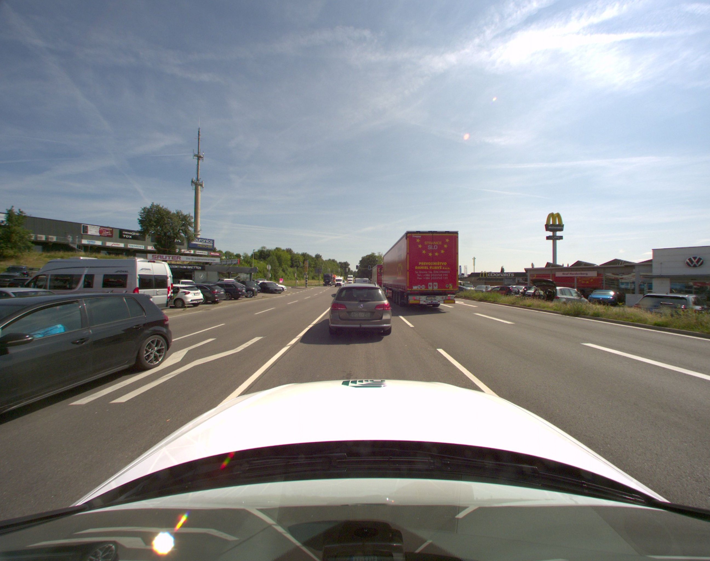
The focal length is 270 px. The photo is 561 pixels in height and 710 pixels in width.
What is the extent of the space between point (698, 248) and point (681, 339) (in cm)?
2382

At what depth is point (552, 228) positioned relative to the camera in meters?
44.5

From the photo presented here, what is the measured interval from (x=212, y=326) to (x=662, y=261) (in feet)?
110

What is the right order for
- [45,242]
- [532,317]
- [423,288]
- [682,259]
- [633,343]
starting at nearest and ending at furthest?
1. [633,343]
2. [532,317]
3. [423,288]
4. [682,259]
5. [45,242]

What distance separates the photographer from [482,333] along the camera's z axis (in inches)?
296

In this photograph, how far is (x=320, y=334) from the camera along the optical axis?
24.3 ft

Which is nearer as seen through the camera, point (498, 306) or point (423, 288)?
point (423, 288)

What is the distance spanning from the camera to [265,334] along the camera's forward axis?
26.1 feet

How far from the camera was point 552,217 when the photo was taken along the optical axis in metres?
44.5

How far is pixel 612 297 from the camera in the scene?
23738 millimetres

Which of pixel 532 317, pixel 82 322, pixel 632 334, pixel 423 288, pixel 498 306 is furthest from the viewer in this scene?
pixel 498 306

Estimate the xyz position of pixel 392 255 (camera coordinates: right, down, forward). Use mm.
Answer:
(2338, -1682, 19255)

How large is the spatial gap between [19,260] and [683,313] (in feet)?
252

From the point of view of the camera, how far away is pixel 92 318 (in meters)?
4.33

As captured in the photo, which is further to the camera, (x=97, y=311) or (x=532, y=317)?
(x=532, y=317)

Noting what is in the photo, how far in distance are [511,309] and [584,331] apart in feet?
19.5

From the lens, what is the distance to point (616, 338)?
22.7ft

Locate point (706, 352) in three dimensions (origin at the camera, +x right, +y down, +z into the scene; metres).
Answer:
(7.09, 1.49, 5.43)

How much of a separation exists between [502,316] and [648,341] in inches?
189

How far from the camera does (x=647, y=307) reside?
34.3 ft

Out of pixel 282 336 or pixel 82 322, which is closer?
pixel 82 322

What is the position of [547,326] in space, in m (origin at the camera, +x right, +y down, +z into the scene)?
(6.16, 1.54, 8.73)

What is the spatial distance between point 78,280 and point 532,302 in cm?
2172
